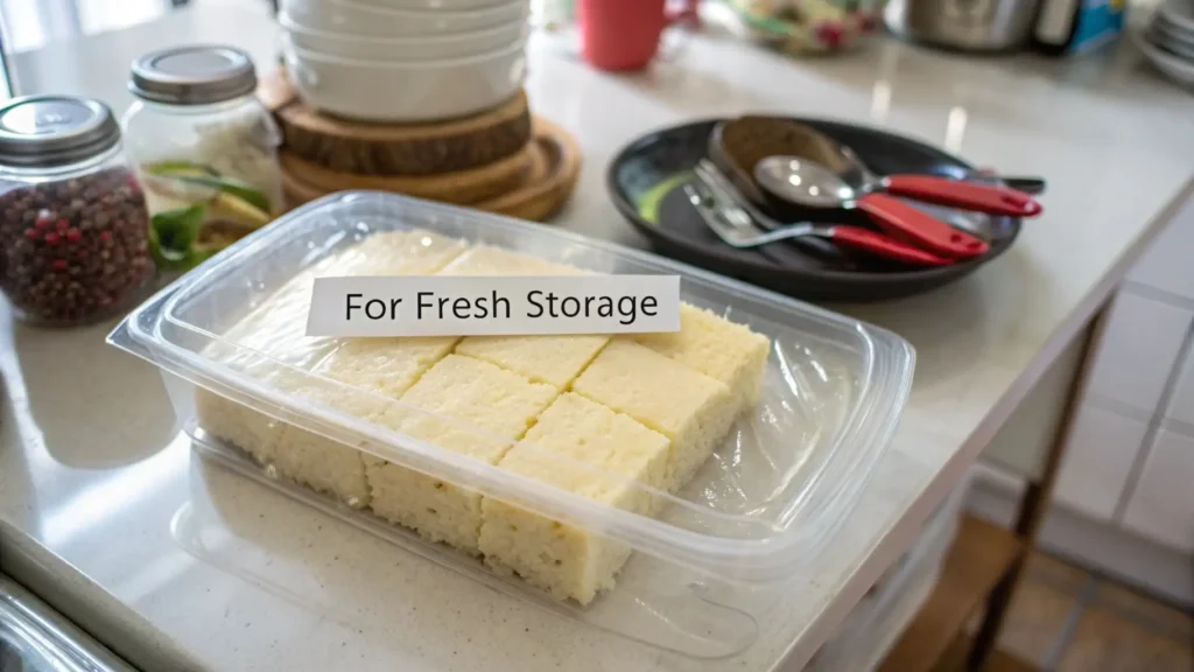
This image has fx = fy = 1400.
[request] Quick one: depth of the glass jar at pixel x=201, y=151?
[A] 2481 millimetres
[B] 381 millimetres
[C] 1329 millimetres
[D] 712 millimetres
[reply] D
[request] Please report the distance between the lens and the wooden trivet at pixel x=511, y=203.
[A] 397 millimetres
[B] 757 millimetres
[reply] B
[request] So how far away from us is the spot at x=588, y=299 in this picture?
[A] 404 millimetres
[B] 608 millimetres
[reply] B
[request] Based on this photo, what's the distance between the black plate at pixel x=786, y=260 and the glass jar at pixel x=201, y=151?
[A] 1137 millimetres
[B] 2203 millimetres
[C] 303 millimetres
[D] 587 millimetres
[reply] C
